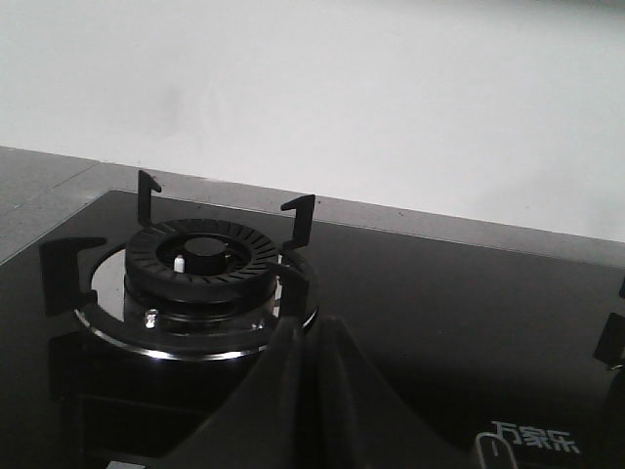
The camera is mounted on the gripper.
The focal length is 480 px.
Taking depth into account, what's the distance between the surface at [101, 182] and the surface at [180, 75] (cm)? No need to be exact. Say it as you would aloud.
sixteen centimetres
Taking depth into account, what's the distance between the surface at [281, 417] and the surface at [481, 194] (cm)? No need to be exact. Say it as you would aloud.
fifty-eight centimetres
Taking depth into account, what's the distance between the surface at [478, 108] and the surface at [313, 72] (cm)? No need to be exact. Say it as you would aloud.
twenty centimetres
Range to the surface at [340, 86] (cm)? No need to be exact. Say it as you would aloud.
fifty-seven centimetres
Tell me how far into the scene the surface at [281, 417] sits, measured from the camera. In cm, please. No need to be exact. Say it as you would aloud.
seven centimetres
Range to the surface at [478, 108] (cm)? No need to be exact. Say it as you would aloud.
fifty-six centimetres
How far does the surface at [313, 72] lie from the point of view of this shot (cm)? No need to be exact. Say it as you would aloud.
fifty-six centimetres
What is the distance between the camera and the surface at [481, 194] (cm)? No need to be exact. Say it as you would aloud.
sixty centimetres
